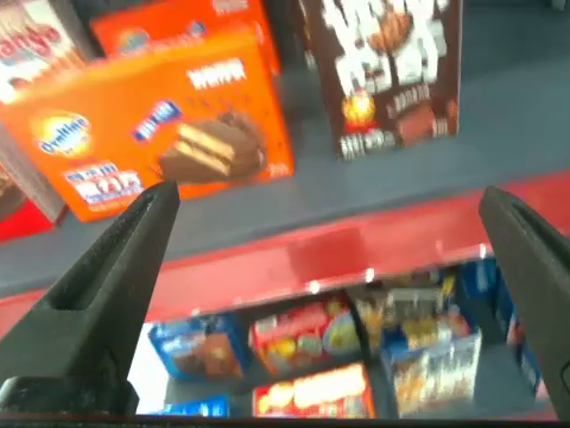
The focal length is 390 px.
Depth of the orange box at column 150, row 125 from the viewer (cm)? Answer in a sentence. The distance between the lens and the orange box at column 150, row 125 is 25.8 cm.
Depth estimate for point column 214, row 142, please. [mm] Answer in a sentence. Measured from the camera, point column 214, row 142 is 268 mm away.
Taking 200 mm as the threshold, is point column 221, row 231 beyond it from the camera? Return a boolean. true
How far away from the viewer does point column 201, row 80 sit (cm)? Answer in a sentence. From the lens, point column 201, row 80 is about 24.2 cm away.
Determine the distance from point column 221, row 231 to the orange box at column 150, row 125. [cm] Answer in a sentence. The Euclidean distance from point column 221, row 231 to the orange box at column 150, row 125 measures 8.3 cm.
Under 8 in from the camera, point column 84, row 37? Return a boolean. false
